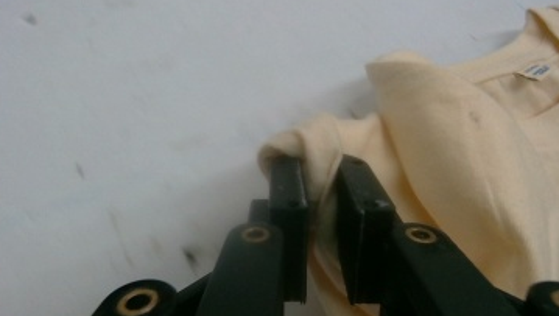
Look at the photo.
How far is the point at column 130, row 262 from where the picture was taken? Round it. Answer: About 0.12 m.
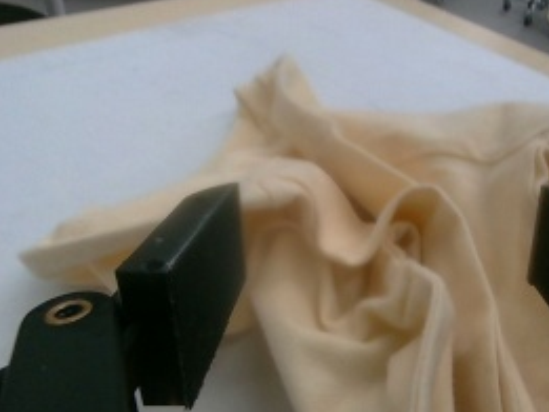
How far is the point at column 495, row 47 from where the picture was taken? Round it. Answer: About 0.46 m.
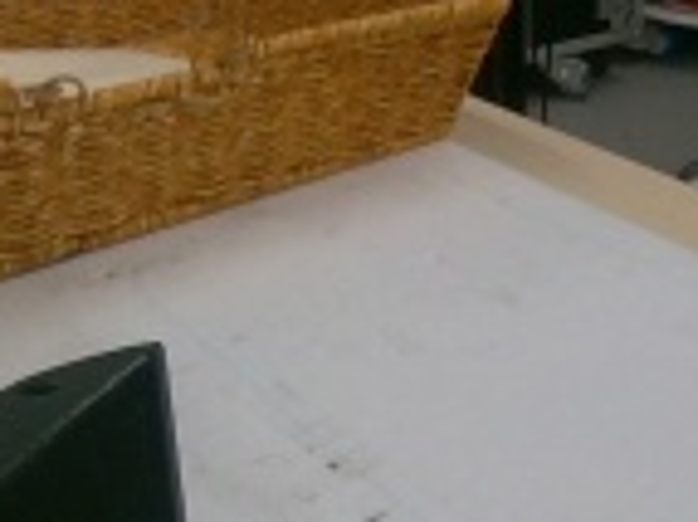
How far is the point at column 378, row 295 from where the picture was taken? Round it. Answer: About 0.46 m.
